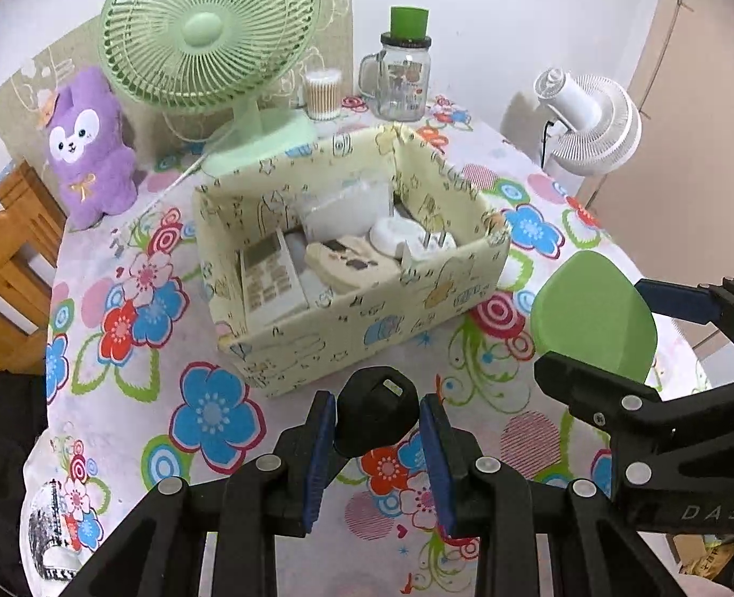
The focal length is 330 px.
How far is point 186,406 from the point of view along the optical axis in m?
0.232

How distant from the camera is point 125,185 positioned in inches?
13.56

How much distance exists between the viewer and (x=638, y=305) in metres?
0.134

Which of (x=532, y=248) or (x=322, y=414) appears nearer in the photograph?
(x=322, y=414)

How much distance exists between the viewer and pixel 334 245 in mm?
272

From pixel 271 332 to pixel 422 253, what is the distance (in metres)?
0.133

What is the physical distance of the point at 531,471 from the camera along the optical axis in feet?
0.676

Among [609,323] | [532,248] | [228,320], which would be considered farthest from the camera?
[532,248]

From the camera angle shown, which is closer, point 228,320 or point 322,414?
point 322,414

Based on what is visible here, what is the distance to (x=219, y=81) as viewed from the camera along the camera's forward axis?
9.41 inches

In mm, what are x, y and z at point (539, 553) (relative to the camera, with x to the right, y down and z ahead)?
(126, 185, 161)

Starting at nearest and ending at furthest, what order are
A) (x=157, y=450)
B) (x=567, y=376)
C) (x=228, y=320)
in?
(x=567, y=376) → (x=228, y=320) → (x=157, y=450)

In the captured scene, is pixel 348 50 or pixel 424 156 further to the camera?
pixel 348 50

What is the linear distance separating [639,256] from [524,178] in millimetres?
1111

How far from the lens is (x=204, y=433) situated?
0.724 feet

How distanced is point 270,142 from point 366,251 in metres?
0.239

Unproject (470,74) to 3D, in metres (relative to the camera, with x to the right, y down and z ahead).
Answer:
(0.224, -0.498, 0.579)

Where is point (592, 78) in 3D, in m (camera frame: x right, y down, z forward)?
(0.555, -0.562, 0.538)

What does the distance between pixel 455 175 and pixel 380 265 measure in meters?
0.095

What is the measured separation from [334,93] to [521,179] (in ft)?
0.983

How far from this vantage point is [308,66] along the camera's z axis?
44.1 cm

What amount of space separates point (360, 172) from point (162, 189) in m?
0.300

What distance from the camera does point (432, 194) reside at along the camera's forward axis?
0.873 ft
